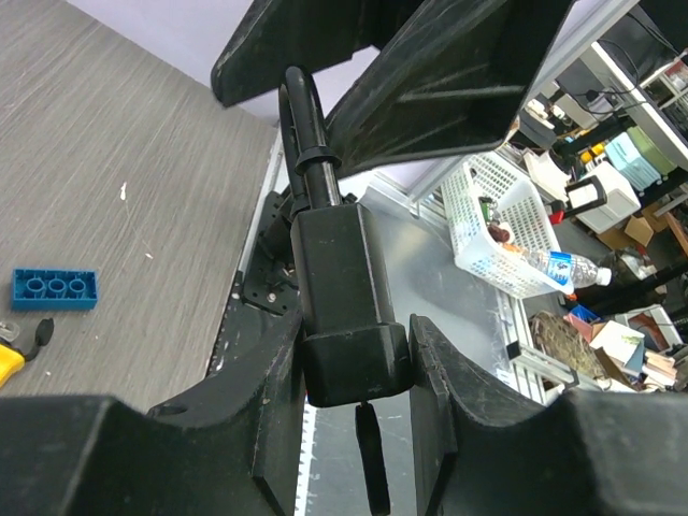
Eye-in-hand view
Question: distance camera the blue brick at 48,289
In meters, please.
Answer: Roughly 0.407m.

Question: Wider than 0.02m? I mean the blue brick at 48,289.
Answer: Yes.

